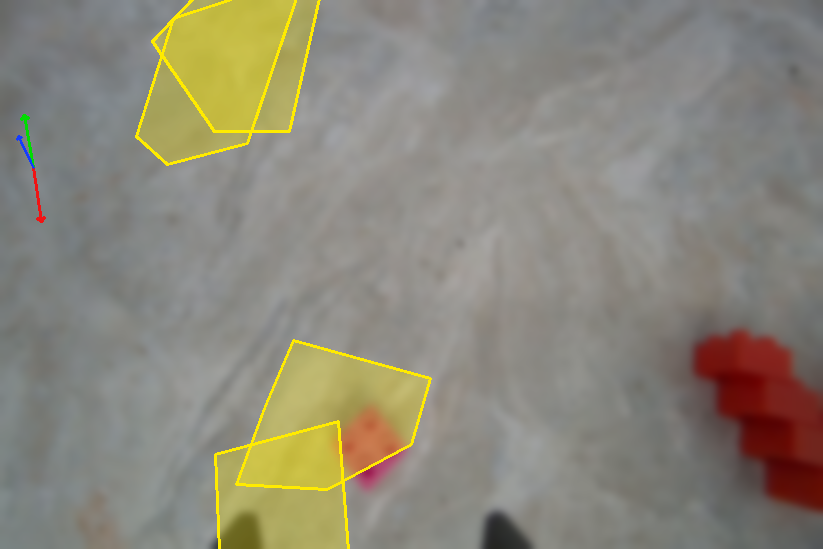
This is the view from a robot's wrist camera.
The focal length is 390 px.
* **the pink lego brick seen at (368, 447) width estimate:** 0.03 m
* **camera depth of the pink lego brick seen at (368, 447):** 0.21 m
